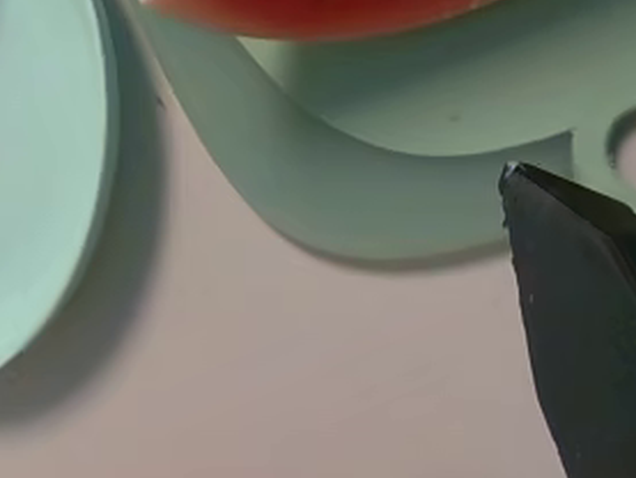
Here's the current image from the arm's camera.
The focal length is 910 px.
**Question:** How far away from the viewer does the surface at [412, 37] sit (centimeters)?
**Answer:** Roughly 24.2 centimeters.

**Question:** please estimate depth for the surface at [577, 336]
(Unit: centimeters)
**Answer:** Roughly 11.1 centimeters.

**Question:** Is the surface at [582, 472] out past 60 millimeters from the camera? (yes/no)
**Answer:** Yes.

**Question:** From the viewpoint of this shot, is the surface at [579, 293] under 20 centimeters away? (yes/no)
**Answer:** Yes.

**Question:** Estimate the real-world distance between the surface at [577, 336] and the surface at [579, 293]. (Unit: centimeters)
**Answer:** Roughly 0.5 centimeters.

